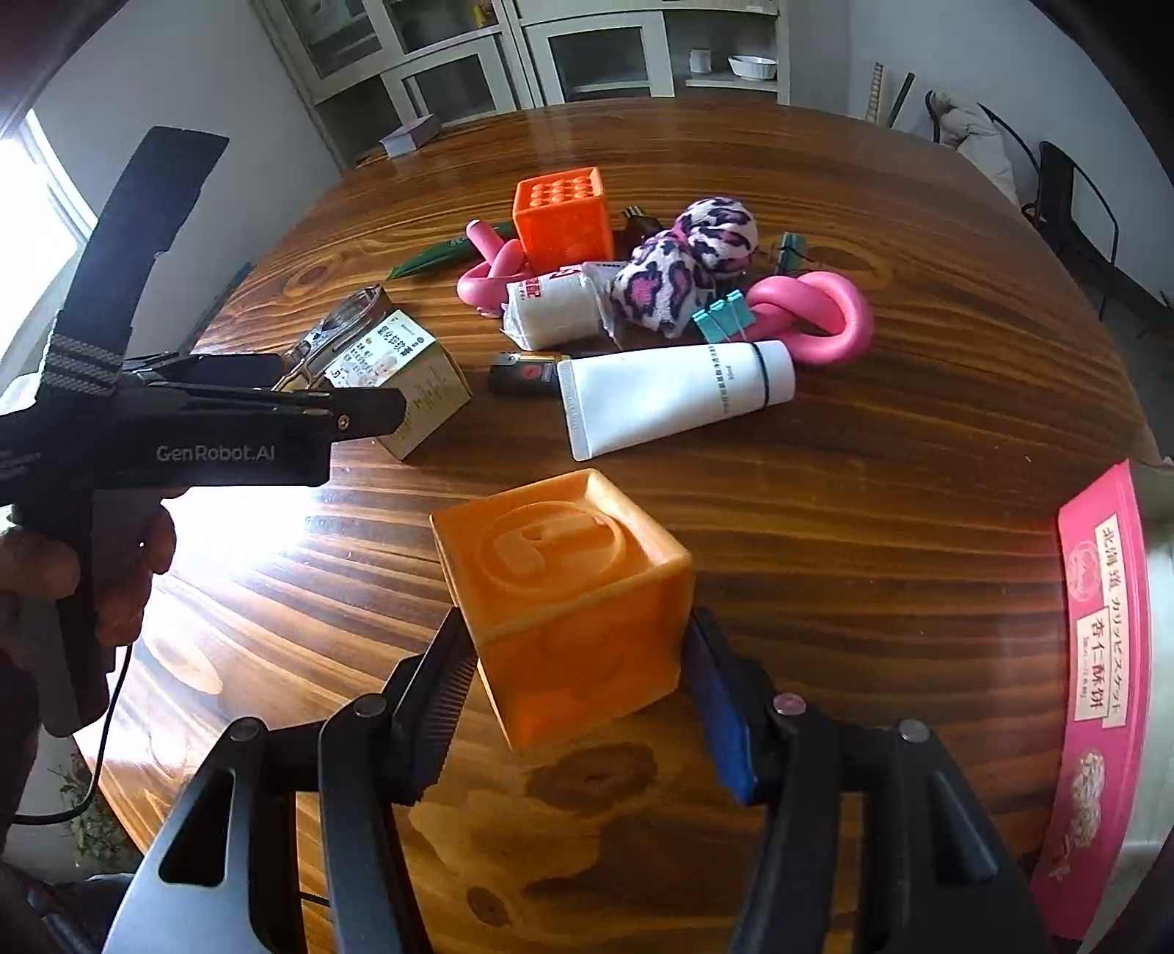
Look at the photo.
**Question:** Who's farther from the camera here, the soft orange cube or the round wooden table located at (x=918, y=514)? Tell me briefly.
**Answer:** Probably the round wooden table.

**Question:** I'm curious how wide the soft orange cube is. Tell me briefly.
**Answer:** I'd say 5.4 cm.

